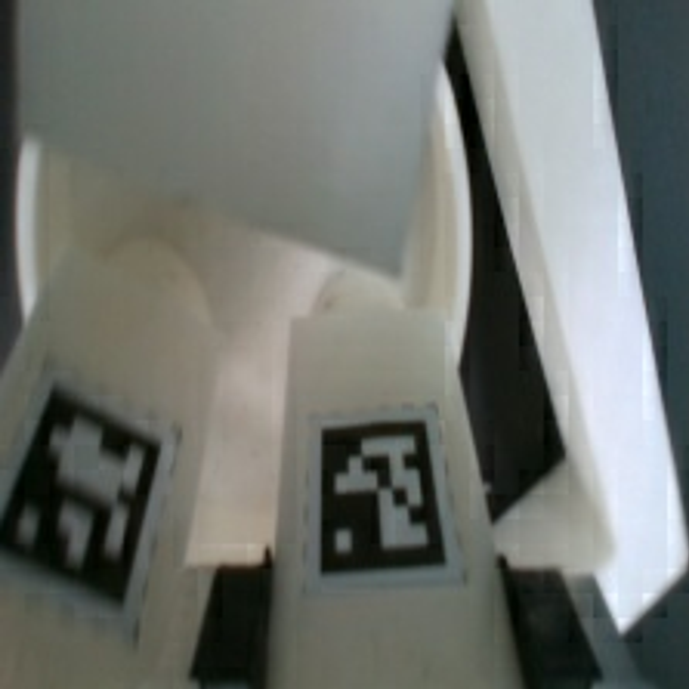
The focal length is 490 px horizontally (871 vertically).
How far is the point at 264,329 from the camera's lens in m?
0.144

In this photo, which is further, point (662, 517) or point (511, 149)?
point (662, 517)

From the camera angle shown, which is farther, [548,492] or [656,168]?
[548,492]

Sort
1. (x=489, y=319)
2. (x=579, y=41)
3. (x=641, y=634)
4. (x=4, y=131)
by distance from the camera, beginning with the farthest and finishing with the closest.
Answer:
(x=641, y=634)
(x=489, y=319)
(x=4, y=131)
(x=579, y=41)

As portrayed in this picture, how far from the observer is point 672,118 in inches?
5.60

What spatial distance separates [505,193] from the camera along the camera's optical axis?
0.128m

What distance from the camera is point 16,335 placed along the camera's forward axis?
14.0 centimetres

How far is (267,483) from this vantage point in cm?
15.7

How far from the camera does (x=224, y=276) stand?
14.0 cm

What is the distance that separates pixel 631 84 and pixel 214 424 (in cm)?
13.4

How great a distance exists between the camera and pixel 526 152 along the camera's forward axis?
10.9 cm

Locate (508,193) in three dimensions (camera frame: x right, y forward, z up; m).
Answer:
(0.042, 0.126, 0.022)

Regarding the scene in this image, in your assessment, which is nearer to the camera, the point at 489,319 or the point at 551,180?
the point at 551,180

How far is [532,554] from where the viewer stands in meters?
0.160

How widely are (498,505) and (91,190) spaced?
0.140 meters

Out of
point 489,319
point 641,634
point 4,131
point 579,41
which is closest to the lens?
point 579,41

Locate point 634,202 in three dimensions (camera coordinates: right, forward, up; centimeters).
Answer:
(8.8, 14.8, 2.4)

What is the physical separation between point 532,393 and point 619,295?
4.5cm

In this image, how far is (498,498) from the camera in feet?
0.565

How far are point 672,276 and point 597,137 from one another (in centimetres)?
6.8

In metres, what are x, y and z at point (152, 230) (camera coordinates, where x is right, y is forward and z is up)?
(-0.053, 0.135, 0.018)

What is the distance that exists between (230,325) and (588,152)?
97 millimetres

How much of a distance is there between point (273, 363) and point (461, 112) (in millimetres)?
68
